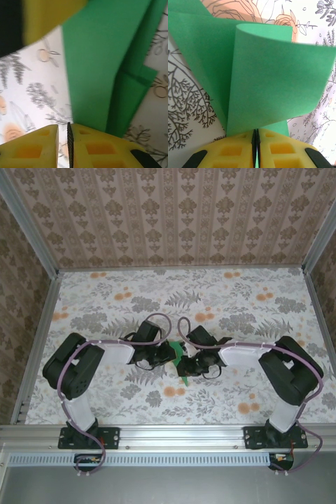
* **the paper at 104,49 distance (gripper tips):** 4.9 cm
